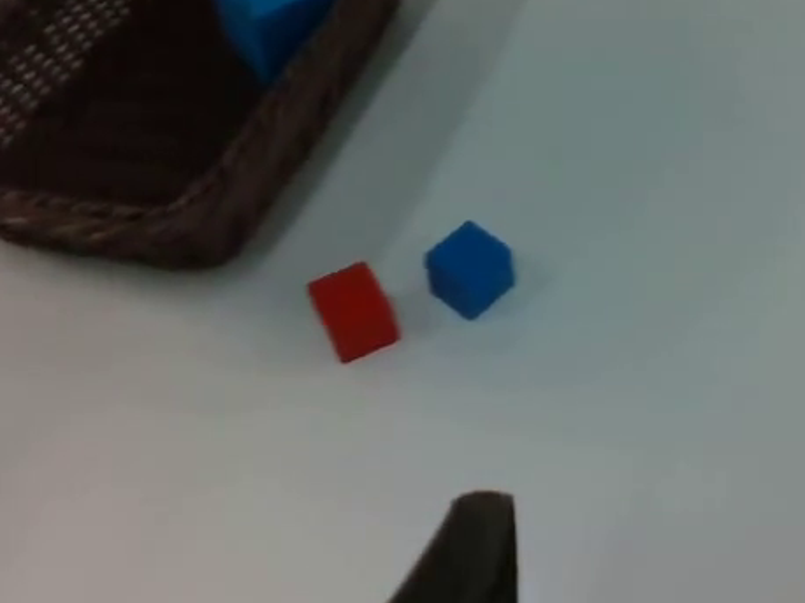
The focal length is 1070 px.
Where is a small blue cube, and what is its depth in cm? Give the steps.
Location: (466, 269)
Edges: (440, 299), (500, 239)
Apparent span = √((500 - 440)² + (299 - 239)²) = 85 px
Real span ≈ 4.0 cm
Depth = focal length × real span / apparent span = 1070 × 4.0 / 85 = 50.4 cm
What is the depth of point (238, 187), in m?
0.471
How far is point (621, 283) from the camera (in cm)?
50.2
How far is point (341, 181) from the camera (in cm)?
55.6
